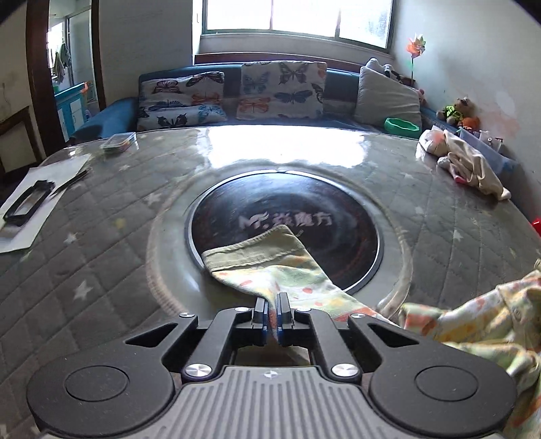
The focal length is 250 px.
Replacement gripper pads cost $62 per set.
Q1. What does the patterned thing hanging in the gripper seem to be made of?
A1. It looks like soft, thin fabric.

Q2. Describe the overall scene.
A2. A black gripper is over a table with a grey covering, holding part of a patterned cloth above a dark round disc. A phone lies on some paper to the left, and more cloth is on the right. Behind the table is a blue sofa with cushions under a bright window.

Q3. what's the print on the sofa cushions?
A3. butterflies

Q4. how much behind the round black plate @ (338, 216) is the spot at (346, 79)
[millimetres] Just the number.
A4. 1281

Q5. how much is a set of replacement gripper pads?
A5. A set costs $62.

